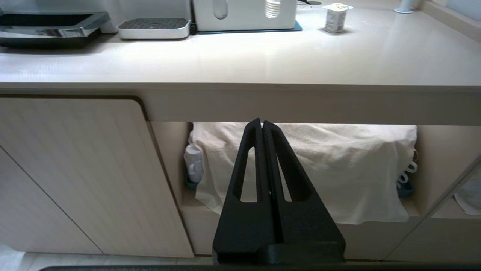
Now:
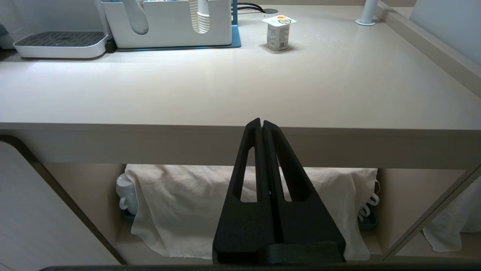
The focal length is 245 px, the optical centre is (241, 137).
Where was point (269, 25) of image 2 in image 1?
[329, 11]
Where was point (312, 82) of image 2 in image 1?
[373, 55]
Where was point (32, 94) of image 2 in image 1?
[147, 64]
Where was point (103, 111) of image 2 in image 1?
[213, 75]
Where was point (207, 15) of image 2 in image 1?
[278, 2]
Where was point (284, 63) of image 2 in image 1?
[344, 42]
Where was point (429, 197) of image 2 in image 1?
[469, 156]
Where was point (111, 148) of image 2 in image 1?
[216, 106]
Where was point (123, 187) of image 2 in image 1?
[192, 155]
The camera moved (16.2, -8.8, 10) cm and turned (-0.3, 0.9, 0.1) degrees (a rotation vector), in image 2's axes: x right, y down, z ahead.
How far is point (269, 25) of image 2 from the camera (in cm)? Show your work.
Match in image 1: (329, 11)
Lens distortion: small
With the camera's turn undone = (329, 11) rotated by (0.3, -0.9, -0.1) degrees = (325, 10)
Shift in x = 325 - 269 = 56 px
Pixels from centre = 325 - 241 = 84 px
Depth = (focal length * move right - pixels from centre * move ahead) / shift = (245 * 16.2 - 84 * 10) / 56 = (3969 - 840) / 56 = 3129 / 56 = 55.9 cm
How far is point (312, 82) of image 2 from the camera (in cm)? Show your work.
Match in image 1: (373, 55)
Lens distortion: small
With the camera's turn undone = (373, 55) rotated by (0.3, -0.9, -0.1) degrees = (368, 54)
Shift in x = 368 - 312 = 56 px
Pixels from centre = 368 - 241 = 127 px
Depth = (focal length * move right - pixels from centre * move ahead) / shift = (245 * 16.2 - 127 * 10) / 56 = (3969 - 1270) / 56 = 2699 / 56 = 48.2 cm
